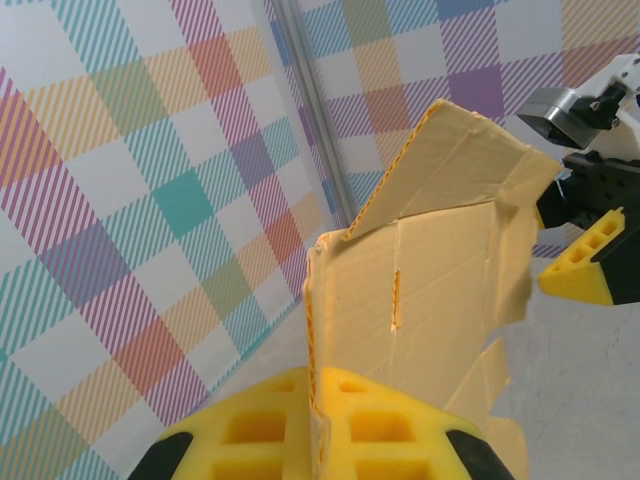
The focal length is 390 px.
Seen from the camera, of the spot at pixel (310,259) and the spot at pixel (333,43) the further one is the spot at pixel (333,43).
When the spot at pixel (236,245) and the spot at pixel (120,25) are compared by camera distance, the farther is the spot at pixel (236,245).
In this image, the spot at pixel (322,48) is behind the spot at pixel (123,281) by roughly 23.8 cm.
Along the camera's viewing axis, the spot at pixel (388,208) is 11.2 cm out.
